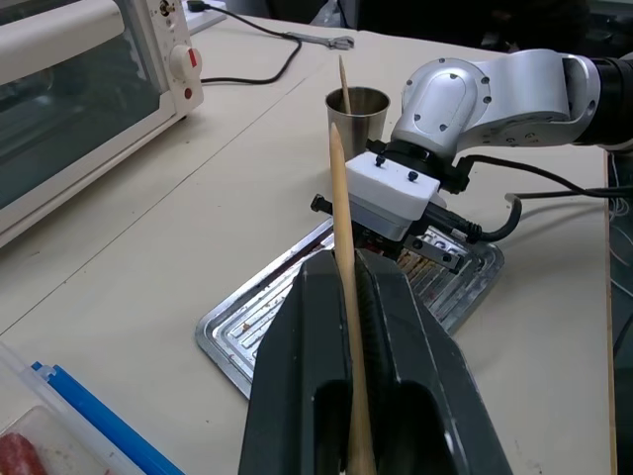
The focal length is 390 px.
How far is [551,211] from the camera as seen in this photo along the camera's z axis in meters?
0.38

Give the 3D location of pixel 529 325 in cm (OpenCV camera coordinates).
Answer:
(16.8, 6.5, 29.0)

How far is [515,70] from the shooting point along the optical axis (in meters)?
0.25

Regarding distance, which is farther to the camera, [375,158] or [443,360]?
[375,158]

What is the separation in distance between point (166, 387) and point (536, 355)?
259mm

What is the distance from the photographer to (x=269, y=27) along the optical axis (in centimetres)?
76.6

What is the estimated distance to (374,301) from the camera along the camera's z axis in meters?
0.07

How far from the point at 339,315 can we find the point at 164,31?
43.1 cm

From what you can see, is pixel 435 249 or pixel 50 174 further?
pixel 50 174

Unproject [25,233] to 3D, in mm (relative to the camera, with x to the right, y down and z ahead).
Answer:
(-275, -7, 380)

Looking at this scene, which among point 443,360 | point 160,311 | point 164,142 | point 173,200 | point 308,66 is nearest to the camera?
point 443,360

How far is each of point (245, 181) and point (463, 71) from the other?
248 mm

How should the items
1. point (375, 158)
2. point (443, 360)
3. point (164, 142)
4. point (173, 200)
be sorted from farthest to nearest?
point (164, 142), point (173, 200), point (375, 158), point (443, 360)

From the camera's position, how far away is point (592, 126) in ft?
0.86

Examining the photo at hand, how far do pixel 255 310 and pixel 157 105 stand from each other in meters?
0.27

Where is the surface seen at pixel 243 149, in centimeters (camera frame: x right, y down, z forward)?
(-7.7, -10.9, 47.1)

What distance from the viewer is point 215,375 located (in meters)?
0.27

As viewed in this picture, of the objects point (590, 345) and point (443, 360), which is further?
point (590, 345)

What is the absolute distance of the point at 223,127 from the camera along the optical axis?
0.51 meters

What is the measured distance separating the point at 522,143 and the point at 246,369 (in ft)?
0.83

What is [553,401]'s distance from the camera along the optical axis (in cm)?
25.0

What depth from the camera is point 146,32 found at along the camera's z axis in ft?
1.27

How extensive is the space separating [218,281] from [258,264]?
0.122 ft
